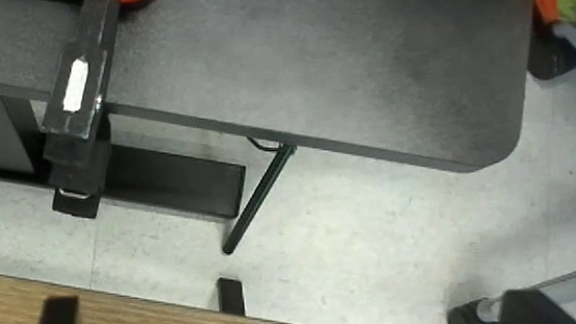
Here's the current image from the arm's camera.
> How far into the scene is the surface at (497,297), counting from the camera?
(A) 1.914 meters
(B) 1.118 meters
B
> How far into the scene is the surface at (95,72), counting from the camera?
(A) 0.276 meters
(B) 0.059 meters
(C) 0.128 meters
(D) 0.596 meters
A
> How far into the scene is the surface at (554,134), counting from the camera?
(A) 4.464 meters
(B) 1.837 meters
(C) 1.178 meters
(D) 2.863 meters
C
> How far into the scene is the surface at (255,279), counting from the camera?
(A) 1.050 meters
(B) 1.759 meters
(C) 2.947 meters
A
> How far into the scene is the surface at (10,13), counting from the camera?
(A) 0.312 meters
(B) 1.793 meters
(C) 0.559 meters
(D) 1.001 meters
A
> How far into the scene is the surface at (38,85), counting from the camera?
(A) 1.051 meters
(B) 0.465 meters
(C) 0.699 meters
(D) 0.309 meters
D
